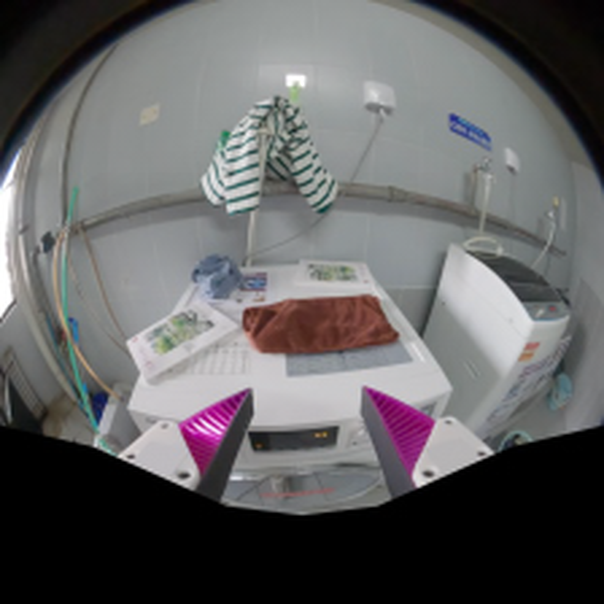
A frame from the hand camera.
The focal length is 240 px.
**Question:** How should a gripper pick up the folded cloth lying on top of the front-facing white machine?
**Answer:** Pinch a thick fold of the cloth gently between the fingers and lift it straight up.

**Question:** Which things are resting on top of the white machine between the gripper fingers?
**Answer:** Brown cloth, crumpled blue-grey cloth, white boxes with green pictures, printed sheets

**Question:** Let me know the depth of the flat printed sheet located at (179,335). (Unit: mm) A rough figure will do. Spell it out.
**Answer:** four hundred fifty-nine millimetres

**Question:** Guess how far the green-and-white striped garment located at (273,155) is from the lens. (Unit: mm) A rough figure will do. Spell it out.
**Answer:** five hundred eight millimetres

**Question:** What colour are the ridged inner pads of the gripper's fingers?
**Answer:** The ridged pads are bright magenta.

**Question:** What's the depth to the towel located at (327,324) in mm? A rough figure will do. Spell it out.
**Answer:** four hundred eighty-six millimetres

